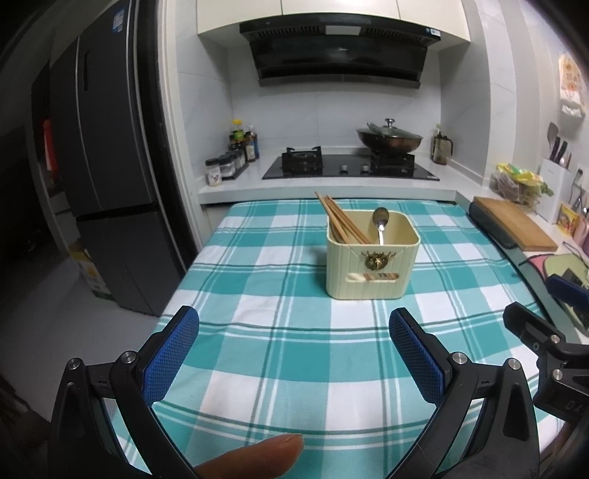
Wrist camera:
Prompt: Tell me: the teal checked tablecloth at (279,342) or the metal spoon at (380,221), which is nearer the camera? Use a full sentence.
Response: In the depth comparison of the teal checked tablecloth at (279,342) and the metal spoon at (380,221), the closer one is the teal checked tablecloth.

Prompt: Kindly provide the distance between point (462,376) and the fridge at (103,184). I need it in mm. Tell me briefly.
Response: Straight-line distance, point (462,376) to the fridge at (103,184): 1246 mm.

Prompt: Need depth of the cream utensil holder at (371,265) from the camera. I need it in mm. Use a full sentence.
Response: The camera sees the cream utensil holder at (371,265) at a depth of 353 mm.

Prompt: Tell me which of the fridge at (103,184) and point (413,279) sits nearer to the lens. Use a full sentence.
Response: For the fridge at (103,184) versus point (413,279), closer to the camera is point (413,279).

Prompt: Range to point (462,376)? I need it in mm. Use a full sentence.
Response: The range from the camera to point (462,376) is 52 mm.

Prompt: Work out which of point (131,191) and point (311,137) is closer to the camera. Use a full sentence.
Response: The nearer to the camera, of point (131,191) and point (311,137), is point (131,191).

